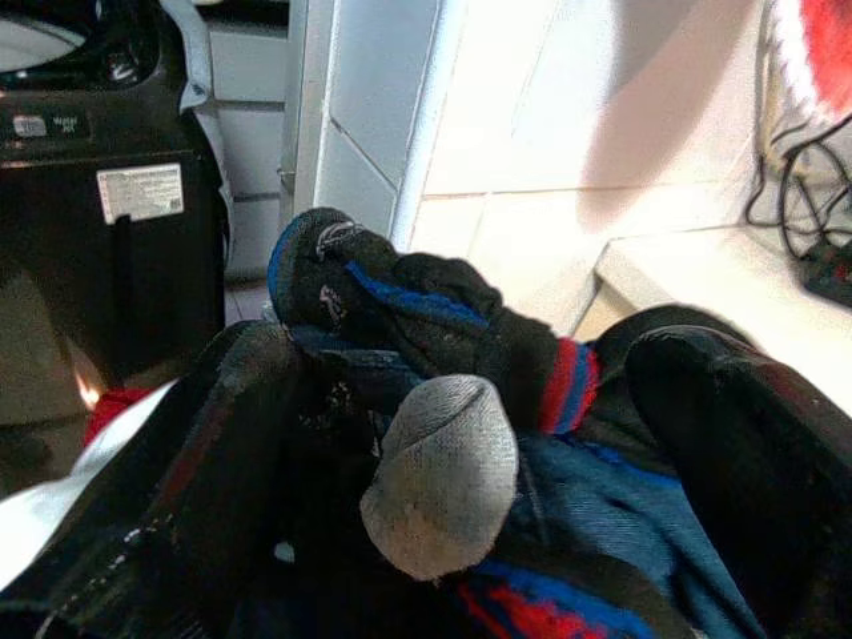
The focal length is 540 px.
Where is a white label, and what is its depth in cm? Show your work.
Location: (140, 193)
Opposite edges: (138, 167), (143, 220)
Size in pixels = √((143 − 138)² + (220 − 167)²) = 53 px
Real size ≈ 4.9 cm
Depth = focal length × real size / size in pixels = 540 × 4.9 / 53 = 49.9 cm
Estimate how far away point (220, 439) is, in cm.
6.6
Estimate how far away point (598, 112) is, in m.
0.373
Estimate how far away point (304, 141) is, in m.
0.444
